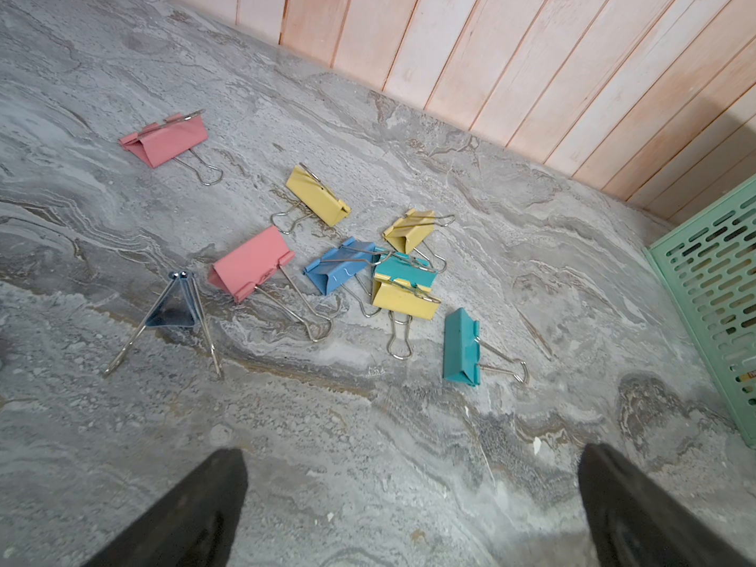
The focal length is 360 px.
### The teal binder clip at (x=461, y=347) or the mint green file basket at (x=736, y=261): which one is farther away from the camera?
It's the mint green file basket.

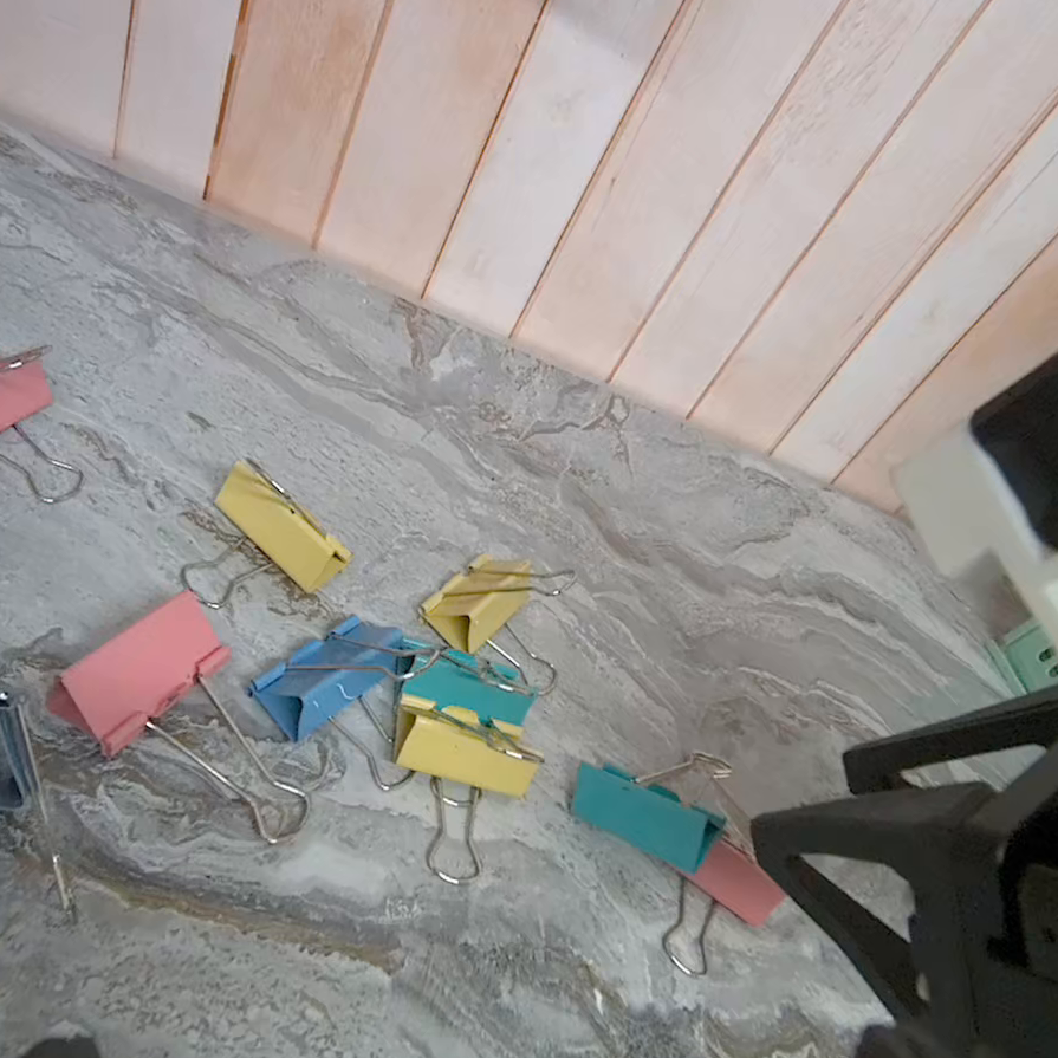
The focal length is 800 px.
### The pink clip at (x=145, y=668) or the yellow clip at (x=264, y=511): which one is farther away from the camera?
It's the yellow clip.

